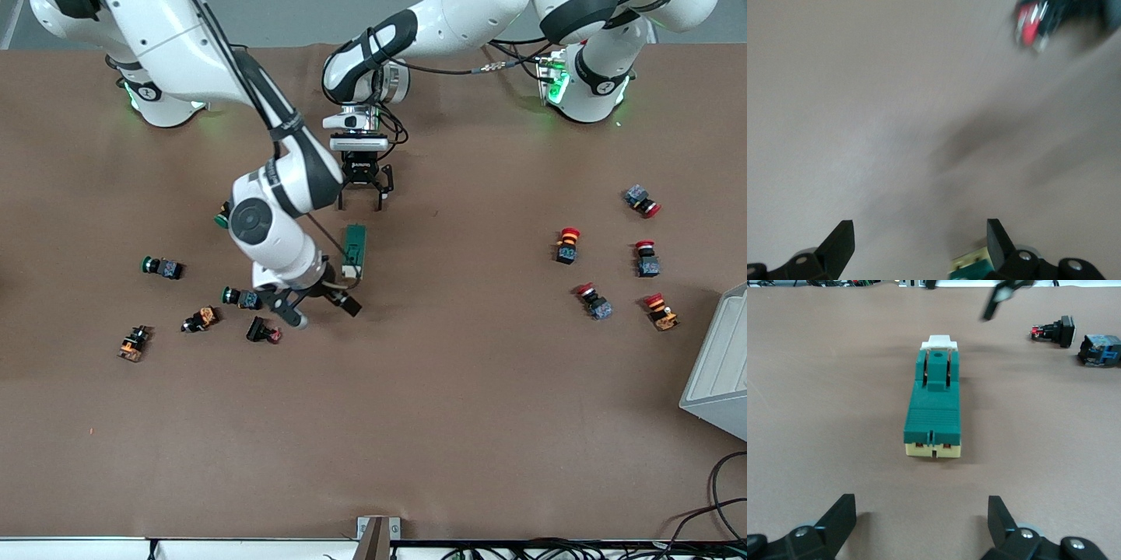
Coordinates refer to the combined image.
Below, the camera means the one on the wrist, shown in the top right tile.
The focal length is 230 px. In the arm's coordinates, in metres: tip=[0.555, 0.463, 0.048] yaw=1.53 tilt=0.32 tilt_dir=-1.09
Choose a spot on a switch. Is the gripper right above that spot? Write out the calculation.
Switch: pixel (972, 265)
Going straight down, the gripper lands at: (938, 189)
Error right in the picture ≈ 0.036 m
Error up in the picture ≈ -0.067 m
Picture right, in the arm's axes = (cos(yaw), sin(yaw)) = (cos(1.53), sin(1.53)) = (0.041, 0.999)
Picture up, in the arm's axes = (-sin(yaw), cos(yaw)) = (-0.999, 0.041)
Move = error right × picture right + error up × picture up = 0.036 × (0.041, 0.999) + (-0.067) × (-0.999, 0.041) = (0.068, 0.033) m
New position = tip + move = (0.555, 0.463) + (0.068, 0.033) = (0.623, 0.496) m
Length of the move = √(0.068² + 0.033²) = 0.076 m
Lined up (within 0.02 m)? 0.076 ≥ 0.02, so no
